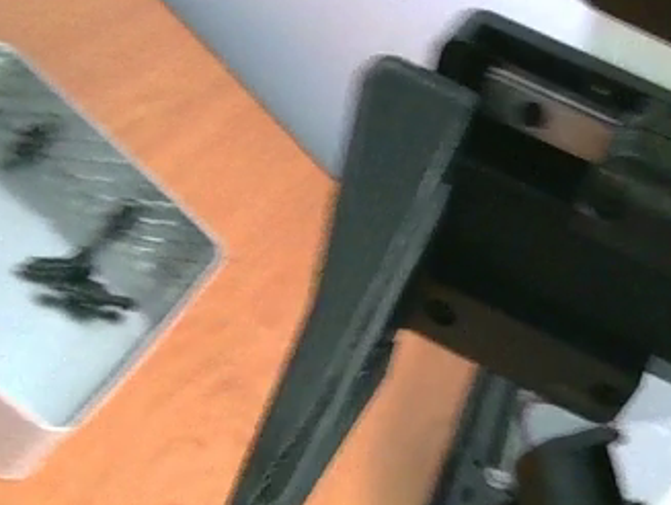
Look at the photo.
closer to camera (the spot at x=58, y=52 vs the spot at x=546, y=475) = The spot at x=546, y=475
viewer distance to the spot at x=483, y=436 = 62.9 centimeters
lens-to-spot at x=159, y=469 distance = 43.0 centimeters
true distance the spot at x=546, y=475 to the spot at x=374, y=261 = 36.5 centimeters
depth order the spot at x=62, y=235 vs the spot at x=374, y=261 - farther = The spot at x=62, y=235
